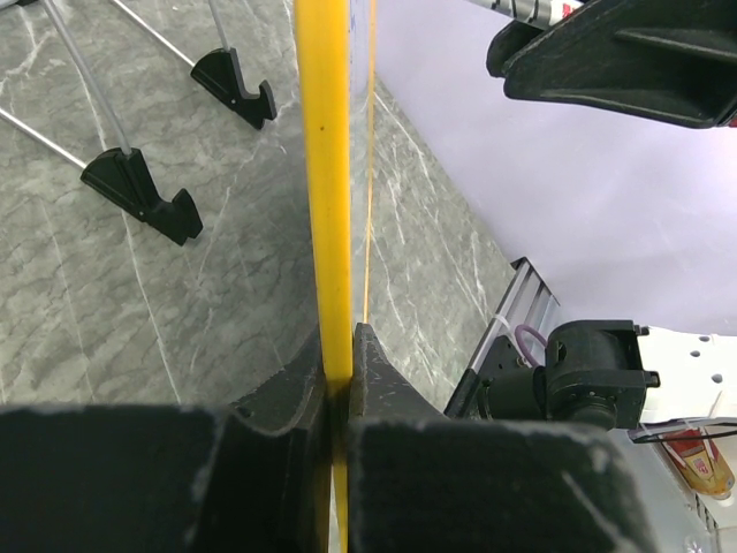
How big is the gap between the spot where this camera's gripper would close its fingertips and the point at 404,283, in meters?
0.304

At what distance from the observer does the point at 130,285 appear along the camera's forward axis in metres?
0.267

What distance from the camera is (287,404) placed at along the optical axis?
8.0 centimetres

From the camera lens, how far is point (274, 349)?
31.7cm

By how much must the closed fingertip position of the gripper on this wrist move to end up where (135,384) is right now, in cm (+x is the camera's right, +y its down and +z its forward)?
(-12.2, 4.0, 9.8)

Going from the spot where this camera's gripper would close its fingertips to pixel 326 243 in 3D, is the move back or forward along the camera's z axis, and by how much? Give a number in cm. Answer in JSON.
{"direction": "back", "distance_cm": 7.3}

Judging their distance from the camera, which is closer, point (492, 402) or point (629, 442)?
point (492, 402)

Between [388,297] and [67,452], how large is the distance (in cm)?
39.4

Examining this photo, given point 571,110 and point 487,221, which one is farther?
point 487,221

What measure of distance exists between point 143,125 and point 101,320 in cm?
15.2

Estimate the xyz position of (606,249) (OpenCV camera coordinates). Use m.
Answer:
(0.326, -0.041, 0.610)

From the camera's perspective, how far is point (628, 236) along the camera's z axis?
588 mm

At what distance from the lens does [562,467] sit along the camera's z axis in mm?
32

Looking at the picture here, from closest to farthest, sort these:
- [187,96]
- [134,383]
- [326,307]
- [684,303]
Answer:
[326,307]
[134,383]
[187,96]
[684,303]

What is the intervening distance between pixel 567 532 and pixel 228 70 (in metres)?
0.404

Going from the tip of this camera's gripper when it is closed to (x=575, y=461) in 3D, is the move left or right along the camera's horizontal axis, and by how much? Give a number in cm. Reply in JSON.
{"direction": "right", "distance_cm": 2.1}

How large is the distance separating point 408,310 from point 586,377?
0.164 meters

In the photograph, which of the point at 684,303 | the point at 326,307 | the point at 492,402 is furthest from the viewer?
the point at 684,303

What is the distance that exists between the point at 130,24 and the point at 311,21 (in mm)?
385

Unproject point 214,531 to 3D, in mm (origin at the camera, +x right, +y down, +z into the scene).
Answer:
(-12, 20, 35)

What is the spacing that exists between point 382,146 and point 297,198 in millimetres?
181

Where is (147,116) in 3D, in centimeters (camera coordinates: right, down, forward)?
(-15.9, -11.8, 32.6)

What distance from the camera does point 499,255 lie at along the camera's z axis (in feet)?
2.052

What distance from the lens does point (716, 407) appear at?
12.59 inches

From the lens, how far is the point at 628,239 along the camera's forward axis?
590mm

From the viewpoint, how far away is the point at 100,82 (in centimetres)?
31.1

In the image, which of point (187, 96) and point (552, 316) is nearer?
point (187, 96)
